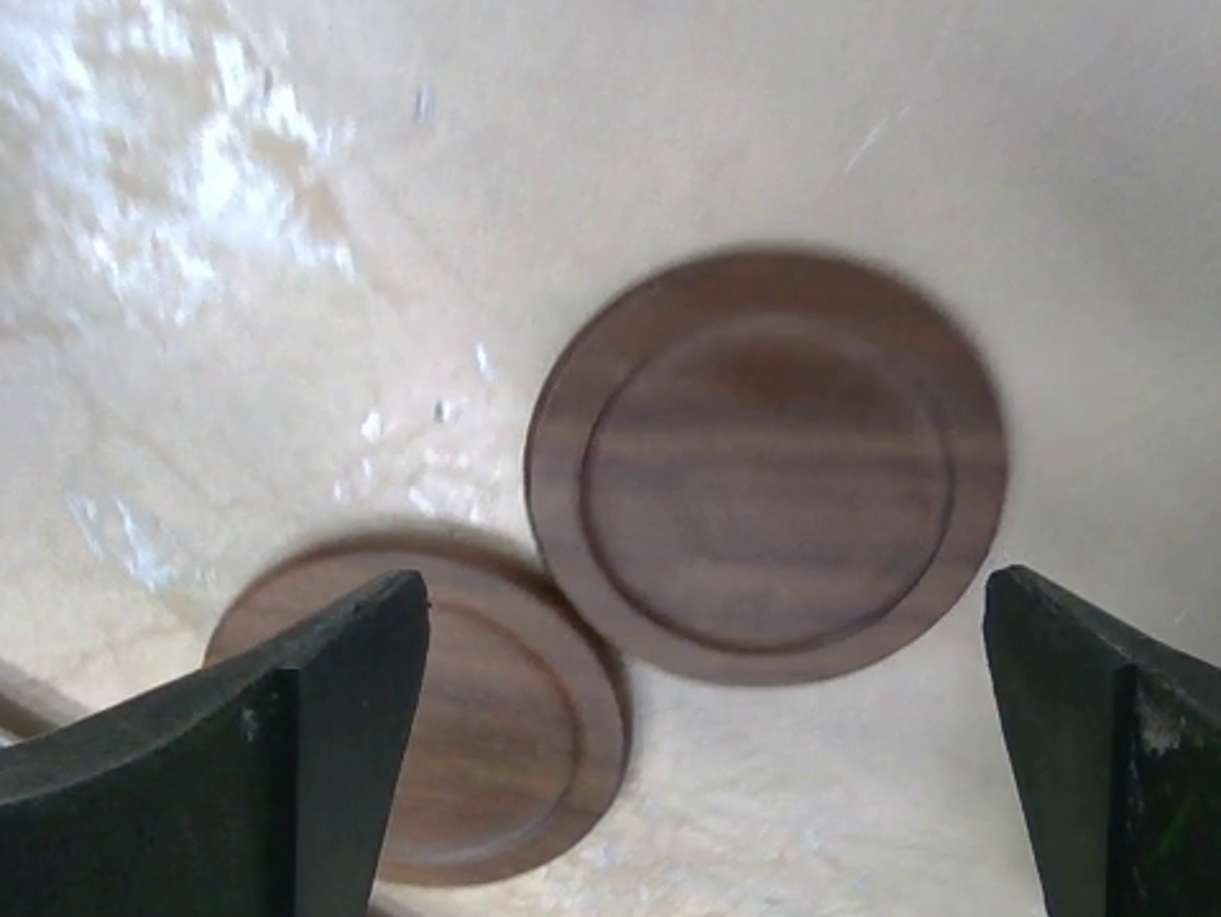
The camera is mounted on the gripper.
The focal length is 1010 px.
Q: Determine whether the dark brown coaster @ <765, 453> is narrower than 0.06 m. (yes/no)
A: no
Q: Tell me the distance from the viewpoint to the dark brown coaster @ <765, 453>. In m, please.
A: That's 0.187 m.
